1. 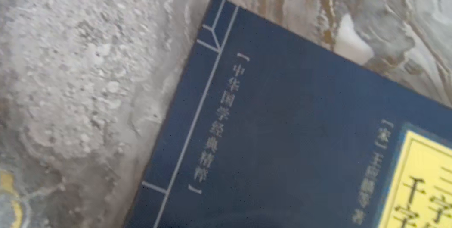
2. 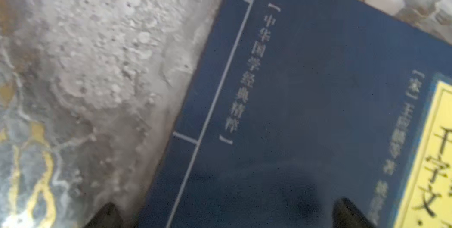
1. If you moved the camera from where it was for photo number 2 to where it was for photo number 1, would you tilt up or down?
up
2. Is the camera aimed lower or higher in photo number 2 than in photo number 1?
lower
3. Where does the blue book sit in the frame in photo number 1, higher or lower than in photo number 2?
lower
